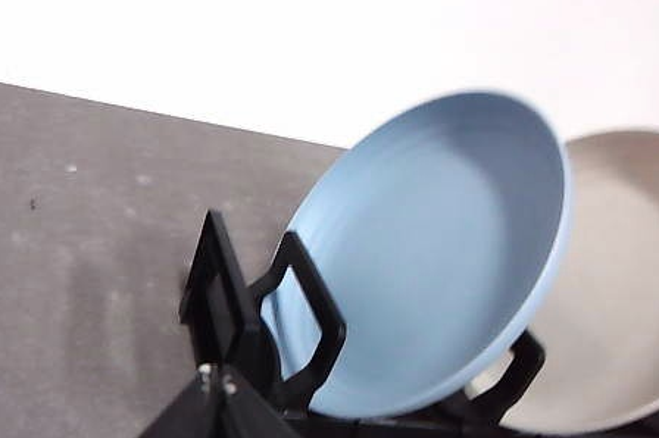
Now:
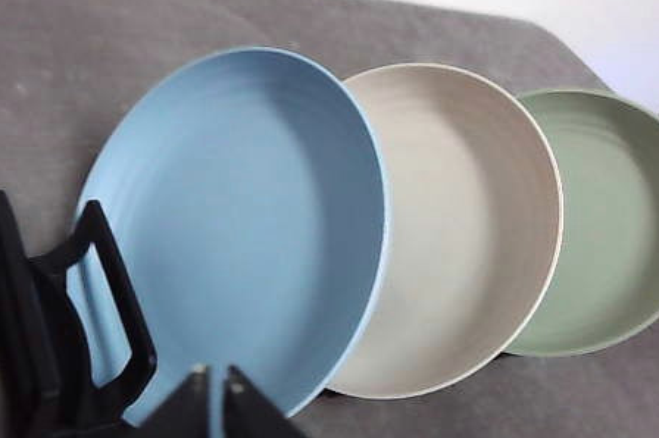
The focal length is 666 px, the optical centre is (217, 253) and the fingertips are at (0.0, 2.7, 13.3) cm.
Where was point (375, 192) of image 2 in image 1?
[555, 196]
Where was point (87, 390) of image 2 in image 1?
[277, 380]
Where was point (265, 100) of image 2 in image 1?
[456, 146]
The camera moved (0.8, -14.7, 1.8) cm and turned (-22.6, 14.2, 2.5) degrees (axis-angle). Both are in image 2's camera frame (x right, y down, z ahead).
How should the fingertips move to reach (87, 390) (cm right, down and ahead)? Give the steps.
In image 1: (277, 380)
Lens distortion: small
Without the rotation = (277, 380) rotated by (22.6, -14.2, -2.5) degrees = (108, 113)
Parallax in y = 113 - 390 = -277 px
Pixels from centre = 113 - 253 = -140 px
Depth = (focal length * move down - pixels from centre * move ahead) / parallax = (666 * (-14.7) - (-140) * 1.8) / (-277) = (-9790.2 - (-252)) / (-277) = -9538.2 / (-277) = 34.4 cm
Right of the camera = (x - centre x) * depth / focal length = (87 - 217) * 34.4 / 666 = -6.7 cm
Down from the camera = (y - centre y) * depth / focal length = (390 - 253) * 34.4 / 666 = 7.1 cm
Offset = (right, down, depth) - fingertips = (-6.7, 7.1, 34.4) - (0.0, 2.7, 13.3) = (-6.7, 4.4, 21.1) cm
Between the fingers? no
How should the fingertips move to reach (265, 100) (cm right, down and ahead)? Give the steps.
In image 1: (456, 146)
Lens distortion: small
Without the rotation = (456, 146) rotated by (22.6, -14.2, -2.5) degrees = (291, -152)
Parallax in y = -152 - 100 = -252 px
Pixels from centre = -152 - 253 = -405 px
Depth = (focal length * move down - pixels from centre * move ahead) / parallax = (666 * (-14.7) - (-405) * 1.8) / (-252) = (-9790.2 - (-729)) / (-252) = -9061.2 / (-252) = 36.0 cm
Right of the camera = (x - centre x) * depth / focal length = (265 - 217) * 36.0 / 666 = 2.6 cm
Down from the camera = (y - centre y) * depth / focal length = (100 - 253) * 36.0 / 666 = -8.3 cm
Offset = (right, down, depth) - fingertips = (2.6, -8.3, 36.0) - (0.0, 2.7, 13.3) = (2.6, -11.0, 22.7) cm
Between the fingers? no
